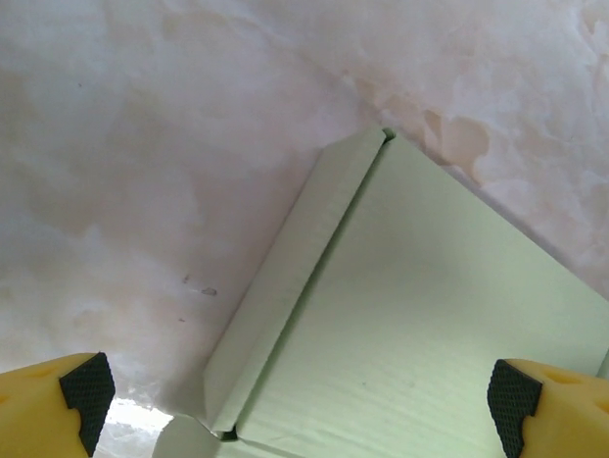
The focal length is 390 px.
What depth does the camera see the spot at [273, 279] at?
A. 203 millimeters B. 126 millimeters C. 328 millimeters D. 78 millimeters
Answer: B. 126 millimeters
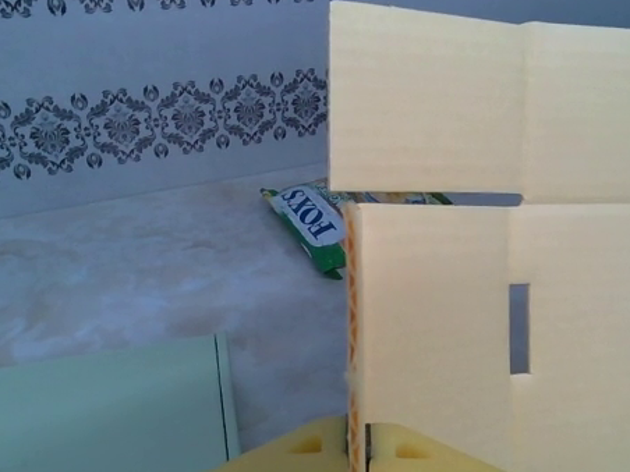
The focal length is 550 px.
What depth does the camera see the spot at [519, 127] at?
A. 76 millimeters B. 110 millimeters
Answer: B. 110 millimeters
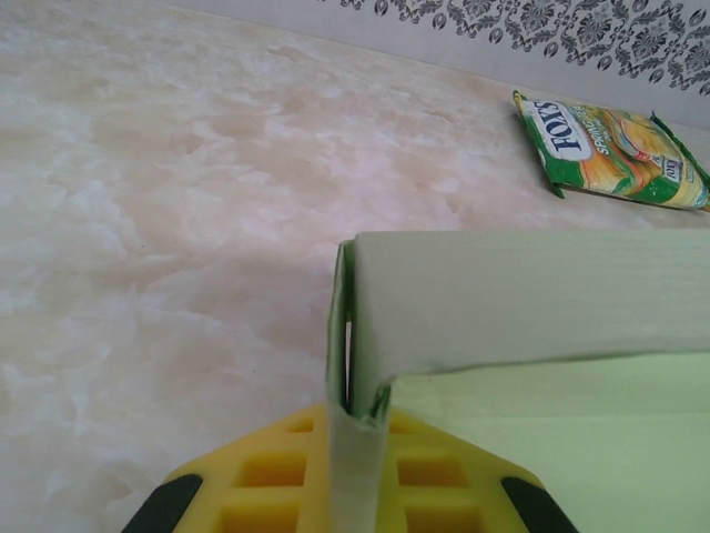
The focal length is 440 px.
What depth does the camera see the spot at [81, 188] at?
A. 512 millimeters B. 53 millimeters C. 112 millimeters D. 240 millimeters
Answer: D. 240 millimeters
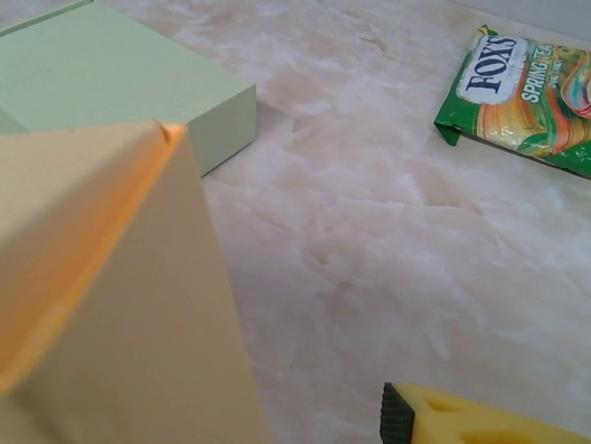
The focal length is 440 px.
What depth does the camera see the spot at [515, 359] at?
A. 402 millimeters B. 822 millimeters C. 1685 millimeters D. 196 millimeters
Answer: D. 196 millimeters
